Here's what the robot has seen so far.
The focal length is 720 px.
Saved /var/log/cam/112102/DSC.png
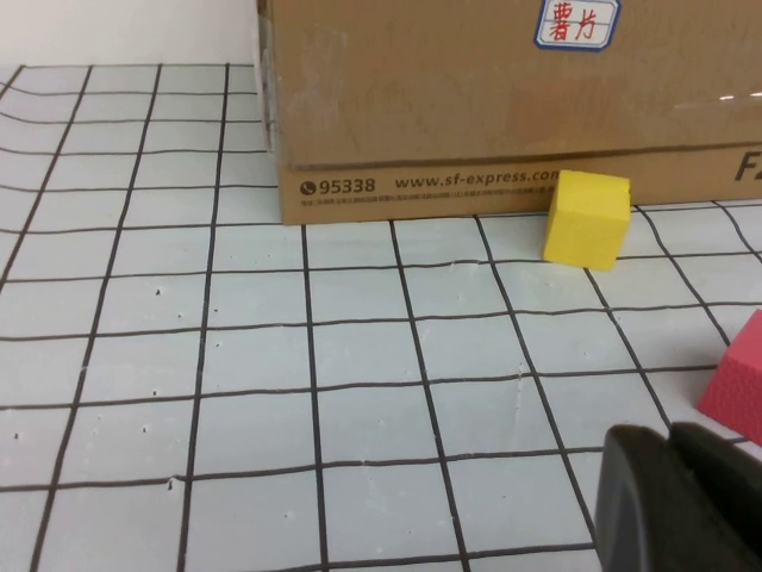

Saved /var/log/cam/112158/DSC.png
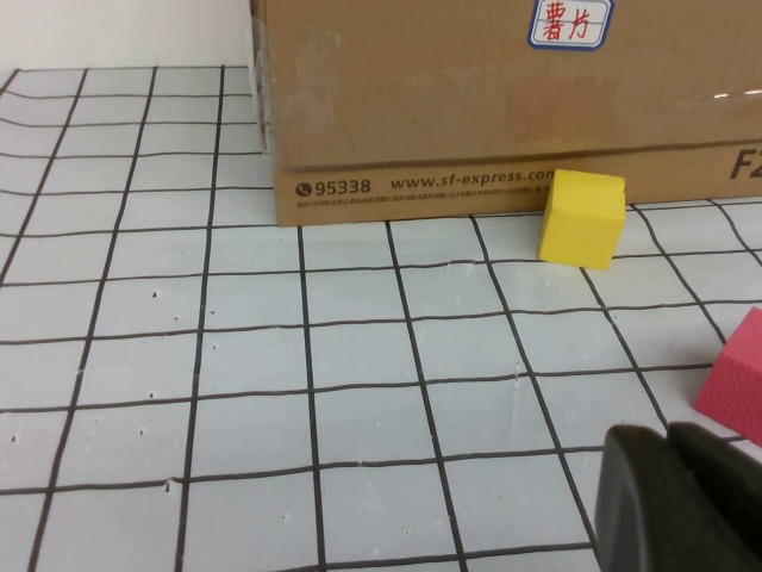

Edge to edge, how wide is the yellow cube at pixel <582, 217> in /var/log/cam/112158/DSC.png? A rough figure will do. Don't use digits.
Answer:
Four centimetres.
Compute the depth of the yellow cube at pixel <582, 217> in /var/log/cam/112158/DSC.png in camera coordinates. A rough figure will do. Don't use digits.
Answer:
Thirty-five centimetres.
